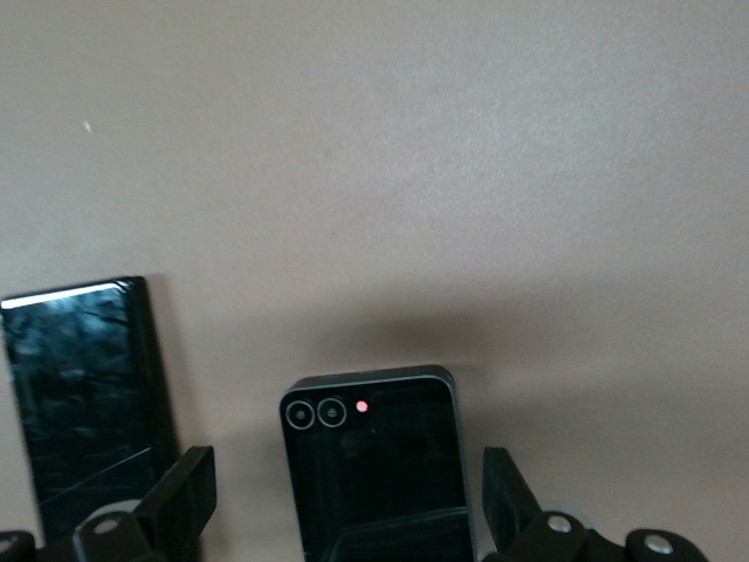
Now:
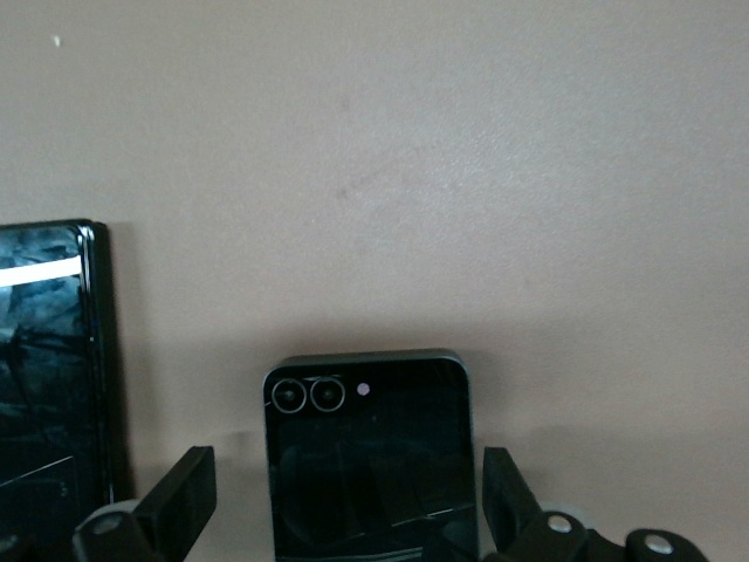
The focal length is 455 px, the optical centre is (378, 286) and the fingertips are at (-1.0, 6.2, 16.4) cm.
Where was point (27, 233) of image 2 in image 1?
[84, 294]
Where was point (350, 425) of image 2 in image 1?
[353, 437]
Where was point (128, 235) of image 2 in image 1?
[161, 285]
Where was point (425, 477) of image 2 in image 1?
[421, 482]
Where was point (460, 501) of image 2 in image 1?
[453, 507]
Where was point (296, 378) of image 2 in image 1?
[305, 400]
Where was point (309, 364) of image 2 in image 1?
[315, 388]
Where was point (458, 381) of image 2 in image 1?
[443, 396]
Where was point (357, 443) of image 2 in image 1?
[360, 451]
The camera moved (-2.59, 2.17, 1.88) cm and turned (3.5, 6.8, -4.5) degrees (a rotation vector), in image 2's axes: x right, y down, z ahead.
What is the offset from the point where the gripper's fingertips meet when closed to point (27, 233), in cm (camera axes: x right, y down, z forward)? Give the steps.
In image 1: (84, 294)
Lens distortion: small
With the camera's turn undone = (84, 294) rotated by (-3.5, -6.8, 4.5) degrees = (-1, 296)
Shift in y = 296 − 233 = 63 px
Pixels from centre = 296 − 286 = 10 px
Depth = (focal length × move down − pixels from centre × move ahead) ÷ shift = (455 × 2.17 − 10 × 1.88) ÷ 63 = (987.35 − 18.8) ÷ 63 = 968.55 ÷ 63 = 15.4 cm
Right of the camera = (x − centre x) × depth ÷ focal length = (27 − 378) × 15.4 ÷ 455 = -11.9 cm
Down from the camera = (y − centre y) × depth ÷ focal length = (233 − 286) × 15.4 ÷ 455 = -1.8 cm
From the fingertips = (right, down, depth) − fingertips = (-11.9, -1.8, 15.4) − (-1.0, 6.2, 16.4) = (-10.9, -8.0, -1.0) cm
Between the fingers? no
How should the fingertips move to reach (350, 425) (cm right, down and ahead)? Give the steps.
In image 1: (353, 437)
Lens distortion: small
With the camera's turn undone = (353, 437) rotated by (-3.5, -6.8, 4.5) degrees = (284, 466)
Shift in x = 284 − 350 = -66 px
Pixels from centre = 284 − 378 = -94 px
Depth = (focal length × move right − pixels from centre × move ahead) ÷ shift = (455 × (-2.59) − (-94) × 1.88) ÷ (-66) = (-1178.45 − (-176.72)) ÷ (-66) = -1001.73 ÷ (-66) = 15.2 cm
Right of the camera = (x − centre x) × depth ÷ focal length = (350 − 378) × 15.2 ÷ 455 = -0.9 cm
Down from the camera = (y − centre y) × depth ÷ focal length = (425 − 286) × 15.2 ÷ 455 = 4.6 cm
From the fingertips = (right, down, depth) − fingertips = (-0.9, 4.6, 15.2) − (-1.0, 6.2, 16.4) = (0.1, -1.6, -1.2) cm
Between the fingers? maybe
